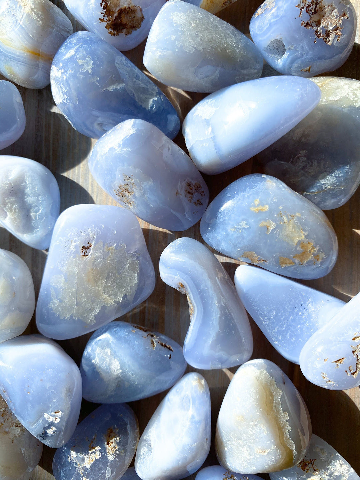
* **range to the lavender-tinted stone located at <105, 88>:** 12.2 cm.
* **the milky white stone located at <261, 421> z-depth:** 11.7 cm.
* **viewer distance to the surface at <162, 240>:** 13.3 cm.
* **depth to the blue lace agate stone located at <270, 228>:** 11.9 cm.
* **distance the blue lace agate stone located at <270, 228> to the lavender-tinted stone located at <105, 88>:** 4.9 cm.
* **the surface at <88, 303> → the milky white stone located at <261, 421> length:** 4.6 cm.
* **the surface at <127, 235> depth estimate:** 12.4 cm.
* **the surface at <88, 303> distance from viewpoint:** 12.4 cm.
